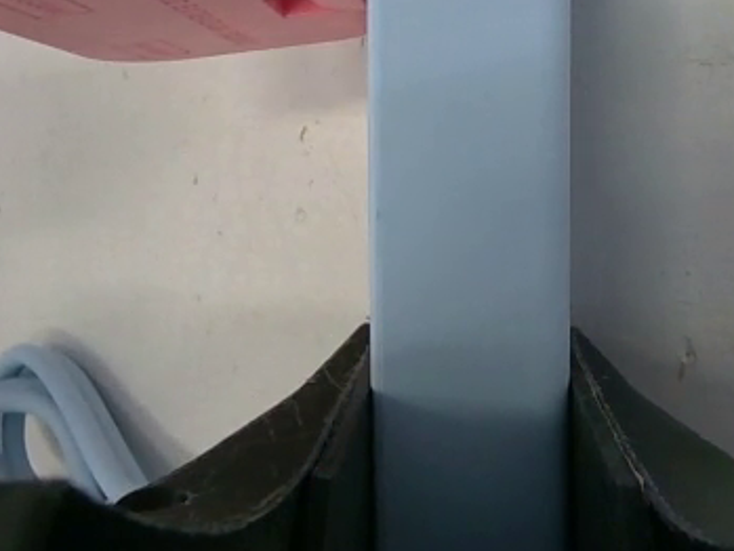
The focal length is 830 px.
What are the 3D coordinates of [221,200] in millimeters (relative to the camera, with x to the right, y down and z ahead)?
(-36, -19, 219)

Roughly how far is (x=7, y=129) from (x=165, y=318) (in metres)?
0.107

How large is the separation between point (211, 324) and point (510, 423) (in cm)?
13.2

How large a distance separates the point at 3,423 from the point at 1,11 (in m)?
0.212

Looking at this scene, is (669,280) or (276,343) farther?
(276,343)

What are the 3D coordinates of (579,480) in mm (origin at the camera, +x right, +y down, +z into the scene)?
(29, 28, 111)

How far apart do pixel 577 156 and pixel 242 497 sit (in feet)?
0.302

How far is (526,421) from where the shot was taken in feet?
0.358

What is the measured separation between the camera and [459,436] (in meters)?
0.110

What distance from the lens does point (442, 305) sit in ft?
0.359

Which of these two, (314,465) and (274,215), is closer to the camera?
(314,465)

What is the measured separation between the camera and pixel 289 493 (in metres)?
0.076

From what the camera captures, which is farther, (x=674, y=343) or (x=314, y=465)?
(x=674, y=343)

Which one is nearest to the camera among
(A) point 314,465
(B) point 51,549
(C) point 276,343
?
(B) point 51,549

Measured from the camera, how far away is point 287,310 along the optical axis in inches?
8.05

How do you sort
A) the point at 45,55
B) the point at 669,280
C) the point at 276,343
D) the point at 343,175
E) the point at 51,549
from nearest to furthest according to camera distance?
the point at 51,549, the point at 669,280, the point at 343,175, the point at 276,343, the point at 45,55

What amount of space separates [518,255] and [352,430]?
0.101 ft

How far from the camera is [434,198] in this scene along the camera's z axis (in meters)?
0.108

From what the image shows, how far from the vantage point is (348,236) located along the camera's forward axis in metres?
0.187

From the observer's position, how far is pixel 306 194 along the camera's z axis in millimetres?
196

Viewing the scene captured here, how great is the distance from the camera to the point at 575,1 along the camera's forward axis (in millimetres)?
141

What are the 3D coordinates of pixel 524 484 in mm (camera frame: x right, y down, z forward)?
(21, 28, 110)

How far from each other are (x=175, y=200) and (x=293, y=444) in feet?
0.494
